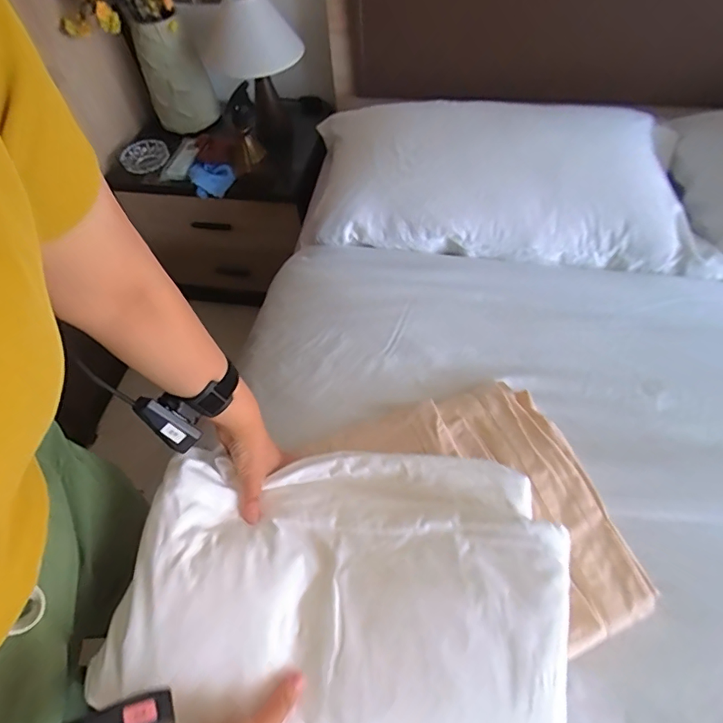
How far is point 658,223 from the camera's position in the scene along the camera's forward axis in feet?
2.697

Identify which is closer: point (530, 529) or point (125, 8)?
point (530, 529)

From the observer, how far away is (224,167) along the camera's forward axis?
1196 millimetres

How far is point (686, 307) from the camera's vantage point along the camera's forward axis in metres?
0.807

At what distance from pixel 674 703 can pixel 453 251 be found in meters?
0.718

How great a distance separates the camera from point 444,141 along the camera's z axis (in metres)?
0.925

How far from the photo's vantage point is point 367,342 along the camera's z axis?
81.9 cm

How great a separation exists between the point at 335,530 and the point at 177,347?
0.262 meters

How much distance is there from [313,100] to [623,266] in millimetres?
991

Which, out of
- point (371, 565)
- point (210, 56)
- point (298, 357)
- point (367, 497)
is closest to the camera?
point (371, 565)

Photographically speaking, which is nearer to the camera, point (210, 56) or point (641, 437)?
point (641, 437)

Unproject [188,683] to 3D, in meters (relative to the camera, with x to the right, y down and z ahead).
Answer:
(-0.157, 0.291, 0.426)

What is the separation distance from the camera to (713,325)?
79.0 centimetres

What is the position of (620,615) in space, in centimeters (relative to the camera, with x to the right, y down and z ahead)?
(29.8, 29.2, 54.2)

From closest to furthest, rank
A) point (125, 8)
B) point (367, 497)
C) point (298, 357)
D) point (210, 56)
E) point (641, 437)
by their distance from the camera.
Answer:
point (367, 497)
point (641, 437)
point (298, 357)
point (125, 8)
point (210, 56)

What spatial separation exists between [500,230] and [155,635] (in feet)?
2.600

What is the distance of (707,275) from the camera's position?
835 millimetres

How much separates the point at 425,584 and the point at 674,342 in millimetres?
585

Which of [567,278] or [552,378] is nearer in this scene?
[552,378]

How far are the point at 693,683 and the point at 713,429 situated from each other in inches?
12.85

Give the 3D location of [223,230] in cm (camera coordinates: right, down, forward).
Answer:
(-38.5, -36.5, 131.4)

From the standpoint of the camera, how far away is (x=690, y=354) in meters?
0.749

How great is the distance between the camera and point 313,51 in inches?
47.87
